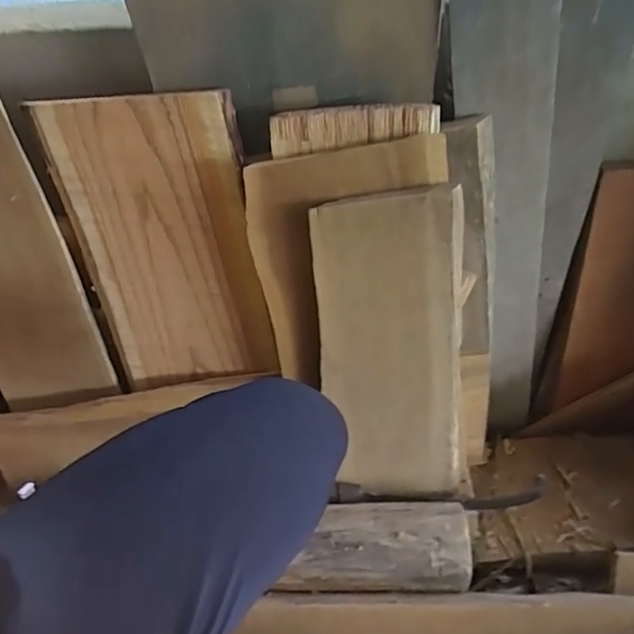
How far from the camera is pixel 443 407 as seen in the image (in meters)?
0.73

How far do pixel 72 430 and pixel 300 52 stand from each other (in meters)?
0.62

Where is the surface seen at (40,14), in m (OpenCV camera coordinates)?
(-0.302, -0.330, 0.591)

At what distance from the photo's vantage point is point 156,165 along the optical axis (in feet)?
2.03

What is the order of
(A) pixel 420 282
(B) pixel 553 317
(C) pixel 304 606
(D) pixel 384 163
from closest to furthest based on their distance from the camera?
(D) pixel 384 163 < (A) pixel 420 282 < (C) pixel 304 606 < (B) pixel 553 317

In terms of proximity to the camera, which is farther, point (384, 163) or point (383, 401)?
point (383, 401)

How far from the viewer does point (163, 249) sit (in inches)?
26.54

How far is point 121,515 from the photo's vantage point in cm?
41.5

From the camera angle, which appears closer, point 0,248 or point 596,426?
point 0,248

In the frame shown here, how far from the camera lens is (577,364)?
926 mm

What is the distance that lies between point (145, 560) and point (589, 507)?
797mm

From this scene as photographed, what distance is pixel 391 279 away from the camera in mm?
627

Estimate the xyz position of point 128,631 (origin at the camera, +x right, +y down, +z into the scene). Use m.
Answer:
(-0.127, 0.212, 0.365)

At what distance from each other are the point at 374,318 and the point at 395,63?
0.29 metres

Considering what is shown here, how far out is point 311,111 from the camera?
0.57 metres

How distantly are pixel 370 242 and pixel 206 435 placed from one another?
0.27 metres

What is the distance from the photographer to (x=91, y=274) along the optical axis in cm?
70.1

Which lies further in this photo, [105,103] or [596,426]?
[596,426]

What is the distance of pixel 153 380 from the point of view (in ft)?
2.56

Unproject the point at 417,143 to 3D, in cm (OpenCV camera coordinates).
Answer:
(10.5, -18.2, 56.8)

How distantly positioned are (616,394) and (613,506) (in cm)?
18.7

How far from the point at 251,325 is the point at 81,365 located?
0.24m

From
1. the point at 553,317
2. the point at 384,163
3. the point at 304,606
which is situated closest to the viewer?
the point at 384,163
